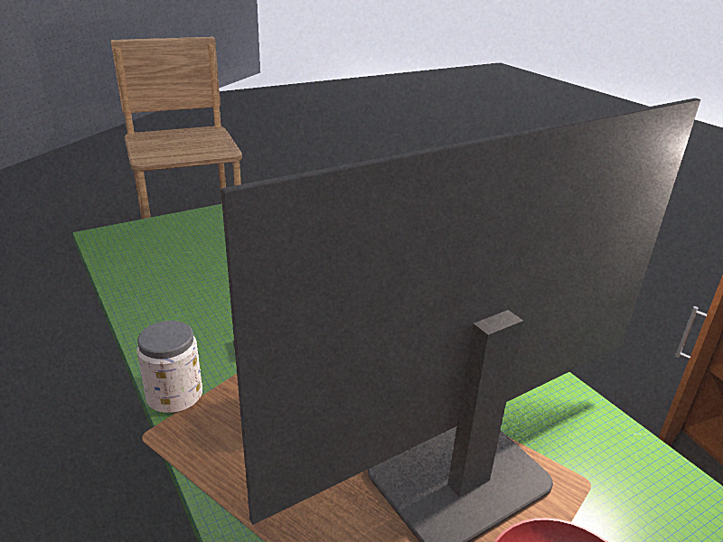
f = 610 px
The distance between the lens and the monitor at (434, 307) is 64.2 cm.
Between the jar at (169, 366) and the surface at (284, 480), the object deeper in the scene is the jar at (169, 366).
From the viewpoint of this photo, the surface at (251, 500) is 62.1 cm away.
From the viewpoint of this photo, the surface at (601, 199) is 72.2 cm away.
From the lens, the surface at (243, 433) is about 57.6 cm away.
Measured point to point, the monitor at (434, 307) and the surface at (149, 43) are 232.4 cm apart.
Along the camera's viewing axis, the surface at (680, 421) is 173.0 cm out.
